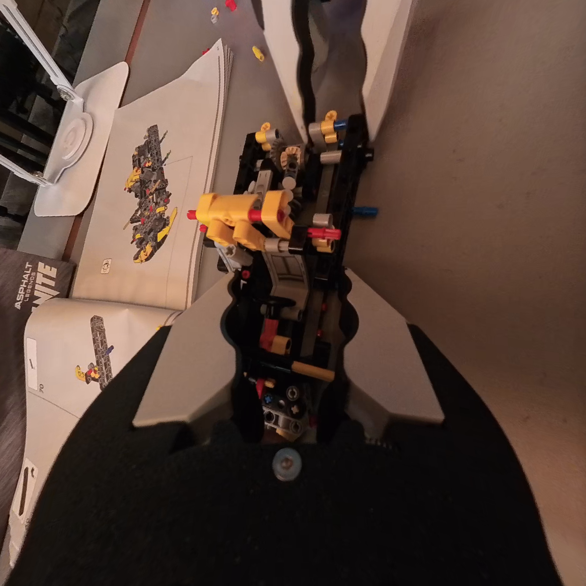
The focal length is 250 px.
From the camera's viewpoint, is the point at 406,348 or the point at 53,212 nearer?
the point at 406,348

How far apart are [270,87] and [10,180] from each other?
3.48 metres

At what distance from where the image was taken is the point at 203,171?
228mm

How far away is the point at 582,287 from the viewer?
0.11m

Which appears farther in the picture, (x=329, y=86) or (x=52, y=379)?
(x=52, y=379)

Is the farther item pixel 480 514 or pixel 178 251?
pixel 178 251

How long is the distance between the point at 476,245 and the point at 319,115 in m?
0.14

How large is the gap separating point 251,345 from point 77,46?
3907 millimetres

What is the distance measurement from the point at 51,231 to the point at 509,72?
0.51 metres

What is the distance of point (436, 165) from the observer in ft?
0.47

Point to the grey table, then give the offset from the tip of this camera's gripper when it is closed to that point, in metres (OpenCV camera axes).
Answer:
(475,158), offset (0.100, -0.059, -0.018)

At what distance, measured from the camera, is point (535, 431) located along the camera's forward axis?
0.11 meters

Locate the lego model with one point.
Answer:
[294, 203]

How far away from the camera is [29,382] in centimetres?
25.6

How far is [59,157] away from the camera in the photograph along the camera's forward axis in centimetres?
36.6

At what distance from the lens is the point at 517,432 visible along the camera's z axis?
0.11 m

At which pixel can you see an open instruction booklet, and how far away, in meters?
[152,190], 0.257 meters

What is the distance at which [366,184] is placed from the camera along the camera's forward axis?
159 millimetres

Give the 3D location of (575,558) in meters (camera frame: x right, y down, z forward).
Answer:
(0.109, 0.102, 0.095)

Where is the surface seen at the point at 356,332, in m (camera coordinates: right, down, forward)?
(0.023, 0.015, 0.091)
